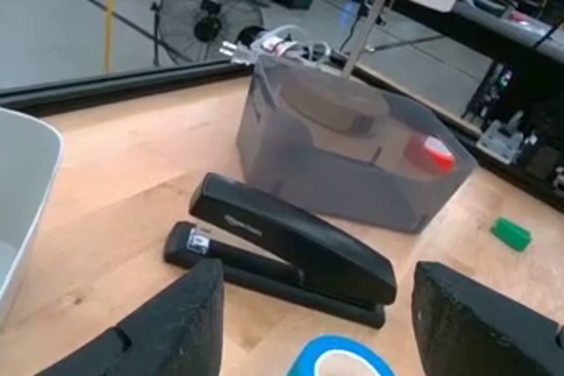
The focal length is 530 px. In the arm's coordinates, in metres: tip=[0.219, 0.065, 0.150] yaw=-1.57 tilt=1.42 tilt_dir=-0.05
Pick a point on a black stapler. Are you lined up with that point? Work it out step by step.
Black stapler: pixel (286, 253)
Where the gripper would land if lowered straight down: below the picture
Gap right in the picture ≈ 0.049 m
Gap up in the picture ≈ 0.188 m
Picture right, in the arm's axes = (cos(yaw), sin(yaw)) = (cos(-1.57), sin(-1.57)) = (0.001, -1.000)
Picture up, in the arm's axes = (-sin(yaw), cos(yaw)) = (1.000, 0.001)
Move = gap right × picture right + gap up × picture up = 0.049 × (0.001, -1.000) + 0.188 × (1.000, 0.001) = (0.188, -0.049) m
Target = tip + move = (0.219, 0.065) + (0.188, -0.049) = (0.407, 0.016) m
Distance to move = √(0.188² + (-0.049)²) = 0.194 m
Lined up (within 0.02 m)? 0.194 ≥ 0.02, so no
